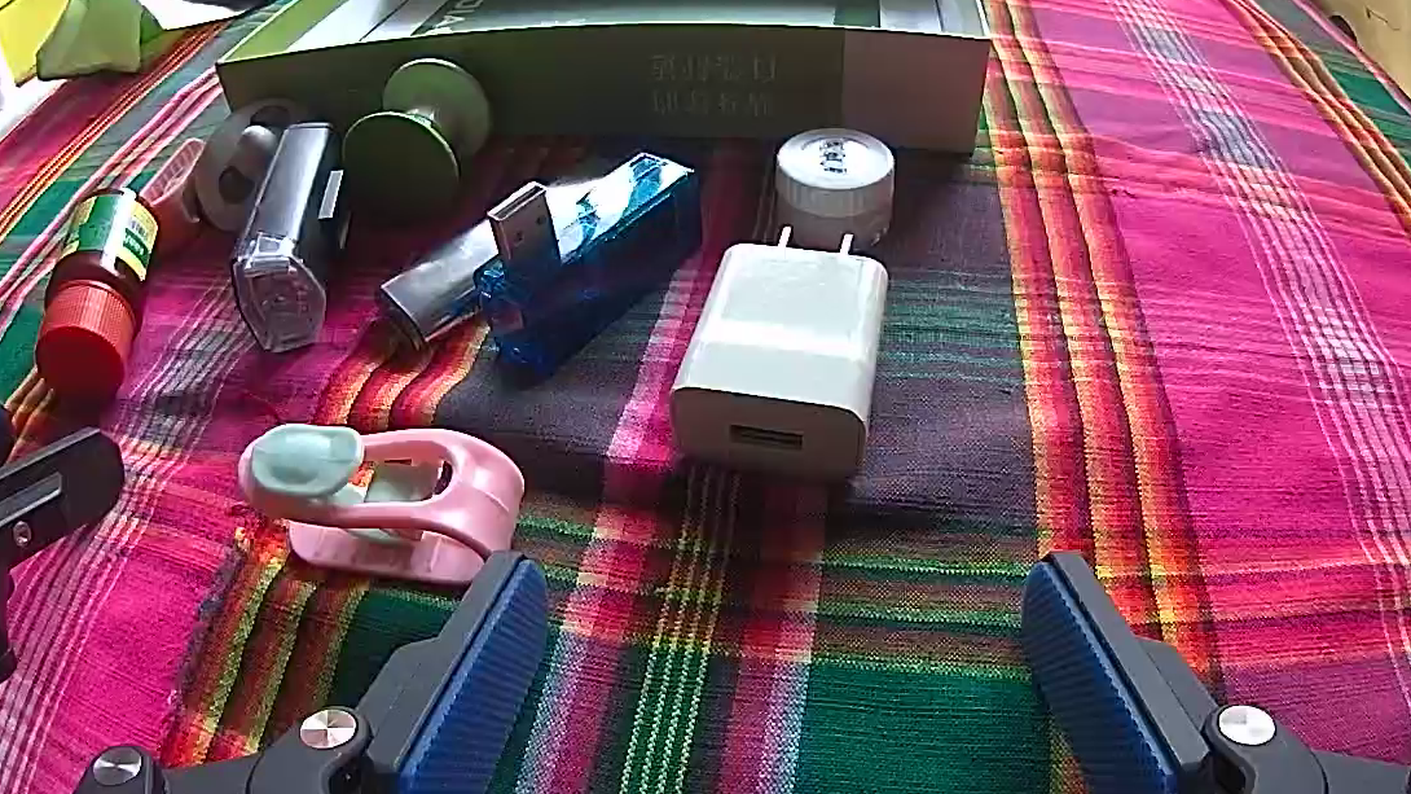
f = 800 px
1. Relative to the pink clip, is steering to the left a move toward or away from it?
toward
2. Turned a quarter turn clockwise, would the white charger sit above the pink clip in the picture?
no
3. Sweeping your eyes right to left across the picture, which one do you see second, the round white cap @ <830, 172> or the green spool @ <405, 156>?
the green spool
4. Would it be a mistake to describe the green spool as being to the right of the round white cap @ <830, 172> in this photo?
yes
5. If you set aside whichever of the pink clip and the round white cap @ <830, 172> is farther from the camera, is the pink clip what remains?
yes
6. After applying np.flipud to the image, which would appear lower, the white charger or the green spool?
the green spool
